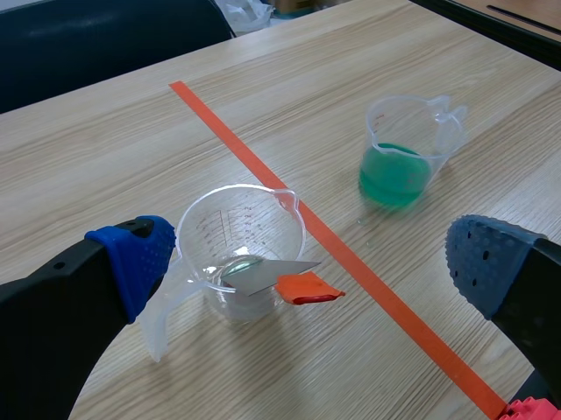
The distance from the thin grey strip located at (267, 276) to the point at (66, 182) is 11.3 inches.
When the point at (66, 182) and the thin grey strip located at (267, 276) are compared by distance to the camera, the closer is the thin grey strip located at (267, 276).
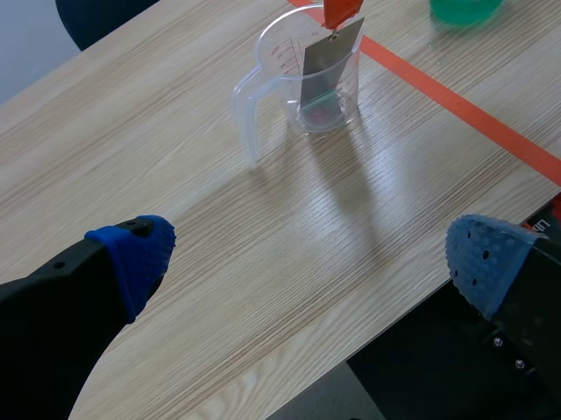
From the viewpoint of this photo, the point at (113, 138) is 16.9 inches away.
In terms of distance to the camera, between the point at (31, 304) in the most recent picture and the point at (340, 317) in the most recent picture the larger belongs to the point at (340, 317) in the most recent picture.
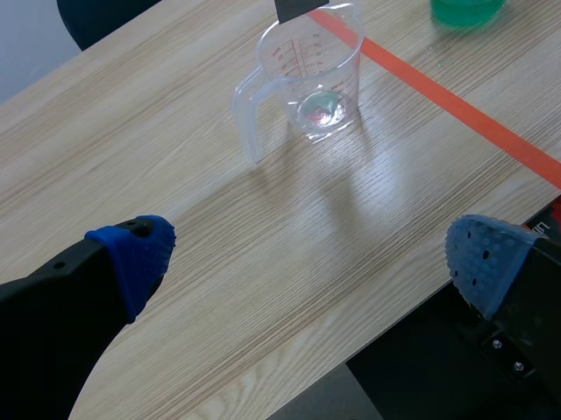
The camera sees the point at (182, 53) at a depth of 18.6 inches.
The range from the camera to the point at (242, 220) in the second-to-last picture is 12.9 inches.
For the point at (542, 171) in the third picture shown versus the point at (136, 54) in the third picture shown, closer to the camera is the point at (542, 171) in the third picture shown.
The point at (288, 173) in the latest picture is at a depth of 13.3 inches.
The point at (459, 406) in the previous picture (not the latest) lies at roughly 15.7 inches from the camera.
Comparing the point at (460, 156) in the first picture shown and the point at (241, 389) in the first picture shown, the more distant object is the point at (460, 156) in the first picture shown.
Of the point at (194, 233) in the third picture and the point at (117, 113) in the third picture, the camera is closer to the point at (194, 233) in the third picture.
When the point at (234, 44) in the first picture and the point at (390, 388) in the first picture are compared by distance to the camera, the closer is the point at (390, 388) in the first picture.
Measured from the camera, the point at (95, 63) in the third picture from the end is 20.2 inches away.
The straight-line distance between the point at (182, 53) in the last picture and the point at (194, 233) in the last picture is 11.1 inches.
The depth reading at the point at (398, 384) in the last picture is 17.0 inches.
